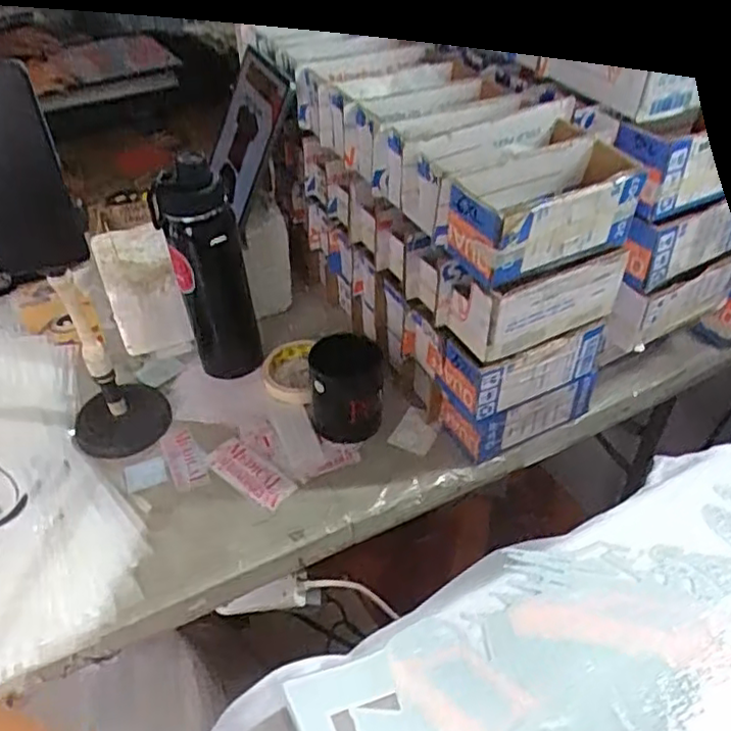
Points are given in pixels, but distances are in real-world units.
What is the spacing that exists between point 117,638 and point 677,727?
0.465 meters

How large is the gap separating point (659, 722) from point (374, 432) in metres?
0.415

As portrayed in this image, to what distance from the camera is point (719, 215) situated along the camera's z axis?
0.674 metres

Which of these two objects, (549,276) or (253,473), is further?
(253,473)

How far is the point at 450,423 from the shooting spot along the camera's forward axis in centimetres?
75.8

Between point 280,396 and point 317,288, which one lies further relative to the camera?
point 317,288

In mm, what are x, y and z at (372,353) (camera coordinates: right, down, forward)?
(7, -12, 673)

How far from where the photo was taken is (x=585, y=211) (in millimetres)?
534

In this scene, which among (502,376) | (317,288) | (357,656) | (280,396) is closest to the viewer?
(357,656)

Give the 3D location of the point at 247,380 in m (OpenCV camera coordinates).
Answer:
(-0.150, 0.019, 0.841)

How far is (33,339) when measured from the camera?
36.55 inches

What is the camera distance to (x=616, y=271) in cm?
60.6

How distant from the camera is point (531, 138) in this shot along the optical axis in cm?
62.2

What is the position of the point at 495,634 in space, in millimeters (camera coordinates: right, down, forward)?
(87, 181, 444)

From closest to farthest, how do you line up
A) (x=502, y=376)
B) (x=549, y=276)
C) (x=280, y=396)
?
(x=549, y=276), (x=502, y=376), (x=280, y=396)

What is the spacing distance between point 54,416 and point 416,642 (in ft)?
1.865

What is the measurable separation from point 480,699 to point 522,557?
0.109 meters

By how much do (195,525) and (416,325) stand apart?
1.004ft

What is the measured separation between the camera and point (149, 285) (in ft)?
2.682

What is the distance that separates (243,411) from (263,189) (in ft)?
1.000

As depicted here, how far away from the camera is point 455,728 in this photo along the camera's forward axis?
0.396m

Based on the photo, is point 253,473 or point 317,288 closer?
point 253,473

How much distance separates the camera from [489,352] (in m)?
0.592
